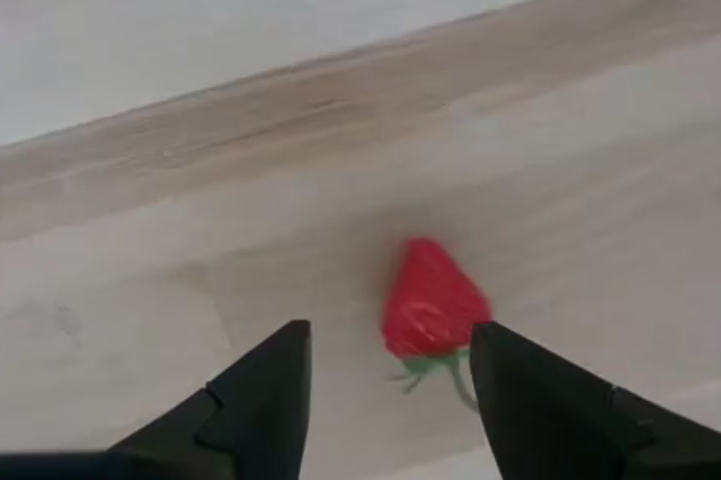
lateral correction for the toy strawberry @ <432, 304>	right by 1.5 centimeters
